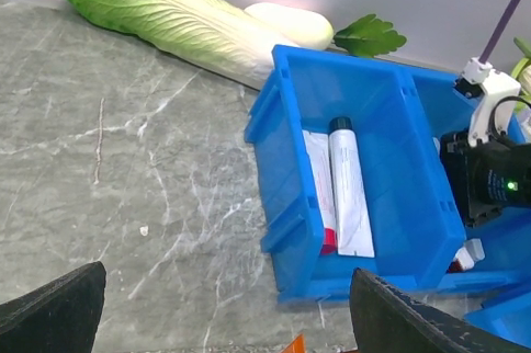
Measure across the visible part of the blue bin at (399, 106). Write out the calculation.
Real size ~ 24.3 cm
Edge pixels: (396, 64), (412, 291)
Size in the image = sqrt((412 - 396)**2 + (291 - 64)**2) = 228 px
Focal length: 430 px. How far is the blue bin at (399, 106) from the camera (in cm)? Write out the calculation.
Depth = focal length * real size / size in the image = 430 * 24.3 / 228 = 45.8 cm
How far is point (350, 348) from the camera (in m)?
0.441
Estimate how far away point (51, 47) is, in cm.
46.6
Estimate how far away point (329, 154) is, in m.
0.520
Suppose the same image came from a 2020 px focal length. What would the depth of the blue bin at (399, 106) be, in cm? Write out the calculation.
Depth = focal length * real size / size in the image = 2020 * 24.3 / 228 = 215.3 cm
